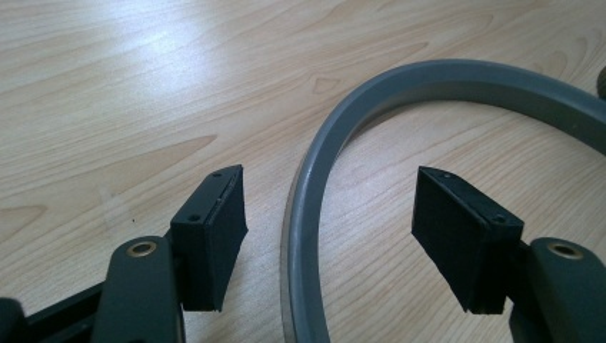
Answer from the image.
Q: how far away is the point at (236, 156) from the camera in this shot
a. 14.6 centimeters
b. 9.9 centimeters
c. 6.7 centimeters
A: a. 14.6 centimeters
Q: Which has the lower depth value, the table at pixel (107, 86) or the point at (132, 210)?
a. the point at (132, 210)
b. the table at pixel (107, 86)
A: a. the point at (132, 210)
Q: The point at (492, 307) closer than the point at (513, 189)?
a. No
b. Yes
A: b. Yes
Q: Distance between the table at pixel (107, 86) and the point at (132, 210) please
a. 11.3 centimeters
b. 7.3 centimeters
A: b. 7.3 centimeters
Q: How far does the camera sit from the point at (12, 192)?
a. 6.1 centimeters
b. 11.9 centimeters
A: b. 11.9 centimeters
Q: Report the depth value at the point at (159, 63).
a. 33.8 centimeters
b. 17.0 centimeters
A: b. 17.0 centimeters
